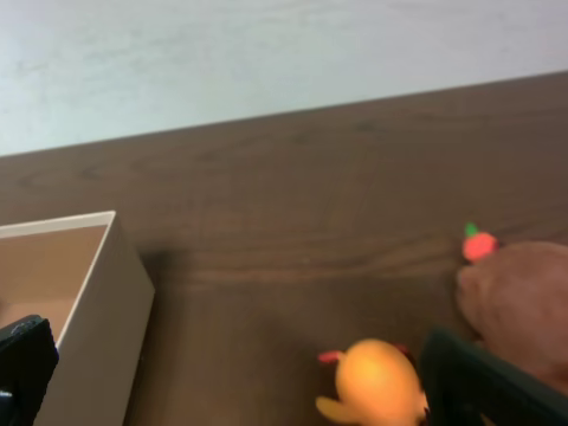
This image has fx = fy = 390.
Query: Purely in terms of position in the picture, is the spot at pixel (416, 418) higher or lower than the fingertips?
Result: lower
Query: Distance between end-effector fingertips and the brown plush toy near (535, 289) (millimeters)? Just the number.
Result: 204
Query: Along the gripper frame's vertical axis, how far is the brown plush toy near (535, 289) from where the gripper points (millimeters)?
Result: down by 55
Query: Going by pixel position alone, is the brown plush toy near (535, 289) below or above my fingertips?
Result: above
